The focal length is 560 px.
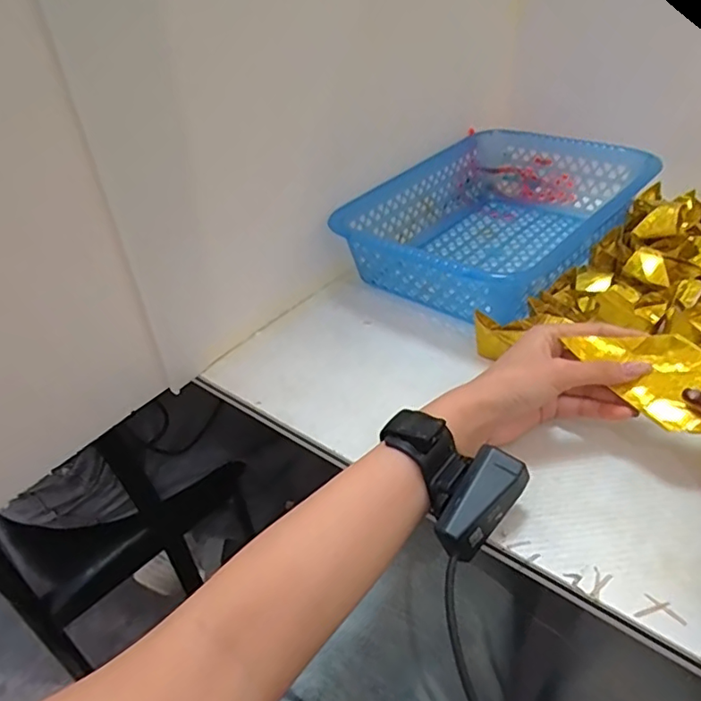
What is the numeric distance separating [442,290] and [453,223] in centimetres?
21.0

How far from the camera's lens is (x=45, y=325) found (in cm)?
34.9

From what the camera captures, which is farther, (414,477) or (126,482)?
(126,482)

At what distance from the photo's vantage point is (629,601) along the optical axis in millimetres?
327

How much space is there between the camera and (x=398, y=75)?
0.72 metres

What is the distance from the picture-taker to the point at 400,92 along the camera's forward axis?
2.389 ft

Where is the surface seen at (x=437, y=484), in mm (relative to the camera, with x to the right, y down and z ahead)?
(56, 86, 361)

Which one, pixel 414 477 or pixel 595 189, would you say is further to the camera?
pixel 595 189

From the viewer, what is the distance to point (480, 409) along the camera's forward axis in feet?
1.29

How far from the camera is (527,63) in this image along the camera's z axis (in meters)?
0.79

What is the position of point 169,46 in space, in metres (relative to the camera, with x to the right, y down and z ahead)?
(-0.147, -0.246, 0.455)

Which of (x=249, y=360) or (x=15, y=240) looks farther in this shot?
(x=249, y=360)

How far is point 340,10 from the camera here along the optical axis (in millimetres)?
614

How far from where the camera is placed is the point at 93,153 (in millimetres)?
403

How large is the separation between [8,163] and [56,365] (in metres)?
0.20

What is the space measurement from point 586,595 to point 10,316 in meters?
0.37

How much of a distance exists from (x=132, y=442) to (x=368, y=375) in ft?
1.29

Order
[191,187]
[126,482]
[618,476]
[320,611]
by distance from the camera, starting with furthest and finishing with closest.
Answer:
[126,482]
[191,187]
[618,476]
[320,611]

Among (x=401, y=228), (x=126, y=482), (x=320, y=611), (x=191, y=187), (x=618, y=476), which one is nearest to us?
(x=320, y=611)

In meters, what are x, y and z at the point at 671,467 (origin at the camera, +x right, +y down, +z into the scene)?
(0.230, 0.083, 0.401)

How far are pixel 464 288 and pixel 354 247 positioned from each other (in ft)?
0.44

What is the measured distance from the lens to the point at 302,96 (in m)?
0.62

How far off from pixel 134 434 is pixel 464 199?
0.53m
